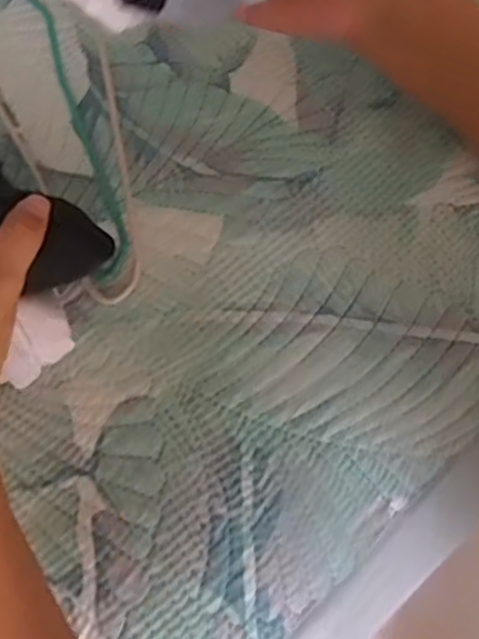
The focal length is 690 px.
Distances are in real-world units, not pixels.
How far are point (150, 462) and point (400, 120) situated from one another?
0.802 feet

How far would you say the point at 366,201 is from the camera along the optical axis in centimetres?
40.6

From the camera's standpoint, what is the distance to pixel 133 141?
411 mm

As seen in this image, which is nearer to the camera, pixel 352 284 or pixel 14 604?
pixel 14 604

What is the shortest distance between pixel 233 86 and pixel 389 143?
0.104 meters

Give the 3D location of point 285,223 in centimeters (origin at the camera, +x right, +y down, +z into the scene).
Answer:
(2.7, -5.8, 40.2)

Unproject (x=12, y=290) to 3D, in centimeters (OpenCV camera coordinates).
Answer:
(-10.5, -1.5, 32.0)

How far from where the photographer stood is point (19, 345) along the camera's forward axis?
0.346m

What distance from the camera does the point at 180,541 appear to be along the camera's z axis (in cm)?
37.7

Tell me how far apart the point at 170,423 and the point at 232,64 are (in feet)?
0.730

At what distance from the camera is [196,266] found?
0.396 metres

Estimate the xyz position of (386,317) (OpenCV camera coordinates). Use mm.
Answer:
(82, -4, 394)

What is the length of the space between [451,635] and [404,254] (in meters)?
0.564

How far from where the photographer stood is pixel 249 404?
0.383 m

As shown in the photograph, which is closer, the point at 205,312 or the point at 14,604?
the point at 14,604

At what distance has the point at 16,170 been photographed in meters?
0.411

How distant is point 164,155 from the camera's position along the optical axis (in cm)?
40.9

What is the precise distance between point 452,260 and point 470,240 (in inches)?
0.65

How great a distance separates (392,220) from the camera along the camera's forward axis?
406 mm

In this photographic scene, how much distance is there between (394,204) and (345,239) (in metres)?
0.037
